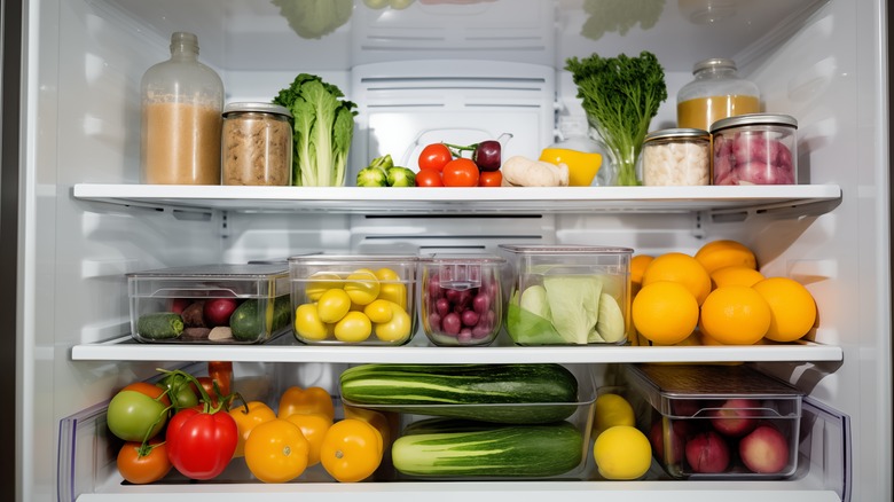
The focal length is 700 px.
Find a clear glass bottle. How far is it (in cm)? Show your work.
Location: (181, 118)
Opposite edges: (179, 183), (183, 32)
Span in the image = sqrt((183 - 179)^2 + (183 - 32)^2) = 151 px
Physical span ≈ 16.5 cm
Depth = focal length * physical span / span in the image = 700 * 16.5 / 151 = 76.5 cm
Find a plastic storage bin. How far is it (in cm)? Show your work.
Location: (716, 420)
Opposite edges: (632, 397), (797, 442)
Span in the image = sqrt((797 - 632)^2 + (442 - 397)^2) = 171 px
Physical span ≈ 18.3 cm
Depth = focal length * physical span / span in the image = 700 * 18.3 / 171 = 74.9 cm
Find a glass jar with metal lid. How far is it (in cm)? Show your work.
Location: (755, 149)
Opposite edges: (714, 151), (797, 147)
Span in the image = sqrt((797 - 714)^2 + (151 - 147)^2) = 83 px
Physical span ≈ 8.6 cm
Depth = focal length * physical span / span in the image = 700 * 8.6 / 83 = 72.5 cm
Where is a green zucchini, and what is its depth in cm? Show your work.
Location: (467, 391)
Opposite edges: (343, 386), (577, 395)
Span in the image = sqrt((577 - 343)^2 + (395 - 386)^2) = 234 px
Physical span ≈ 25.7 cm
Depth = focal length * physical span / span in the image = 700 * 25.7 / 234 = 76.9 cm
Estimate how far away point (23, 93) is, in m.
0.661
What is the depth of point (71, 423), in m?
0.695
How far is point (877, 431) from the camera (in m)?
0.677
